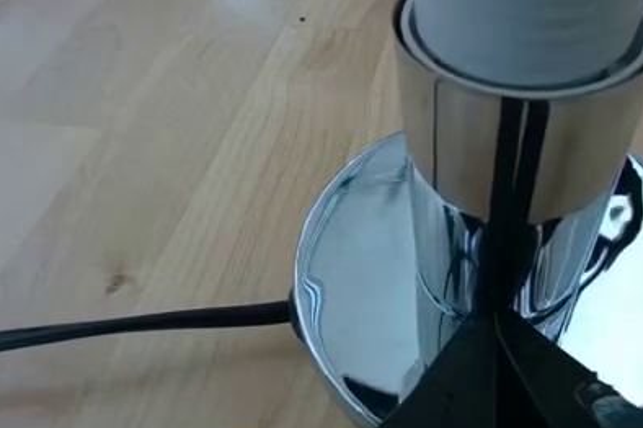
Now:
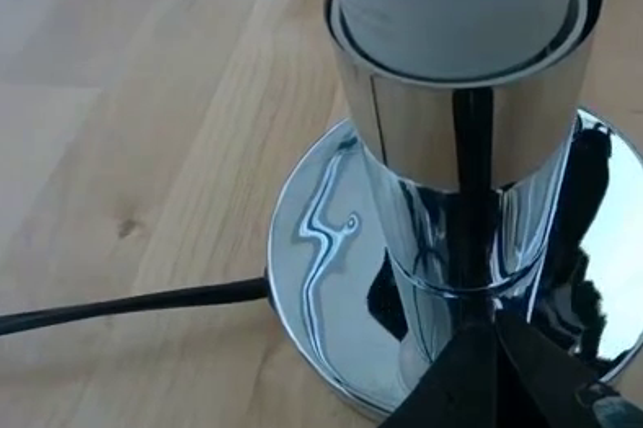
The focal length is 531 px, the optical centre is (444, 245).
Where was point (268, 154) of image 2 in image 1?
[274, 211]
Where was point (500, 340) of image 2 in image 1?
on the gripper
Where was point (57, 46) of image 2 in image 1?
[61, 83]
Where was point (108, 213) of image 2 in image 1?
[96, 266]
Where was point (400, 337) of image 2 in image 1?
hidden
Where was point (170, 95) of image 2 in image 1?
[174, 142]
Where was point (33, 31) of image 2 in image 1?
[38, 67]
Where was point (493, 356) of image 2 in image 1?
on the gripper
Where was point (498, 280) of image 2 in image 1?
moved
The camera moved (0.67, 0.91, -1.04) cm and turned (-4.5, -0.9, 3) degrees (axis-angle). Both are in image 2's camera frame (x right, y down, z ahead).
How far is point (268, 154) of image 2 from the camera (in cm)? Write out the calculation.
In image 1: (274, 211)
Lens distortion: small
Corrected for the turn = (274, 211) rotated by (4.5, 0.9, -3) degrees = (279, 178)
Disparity in y = 178 − 154 = 24 px
Pixels from centre = 178 − 245 = -67 px
Depth = (focal length × move down − pixels from centre × move ahead) / disparity = (531 × 0.91 − (-67) × (-1.04)) / 24 = (483.21 − 69.68) / 24 = 413.53 / 24 = 17.2 cm
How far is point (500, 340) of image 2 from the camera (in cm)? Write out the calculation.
In image 1: it moves with the camera, so can't triangulate
Estimated depth ≈ 8.9 cm
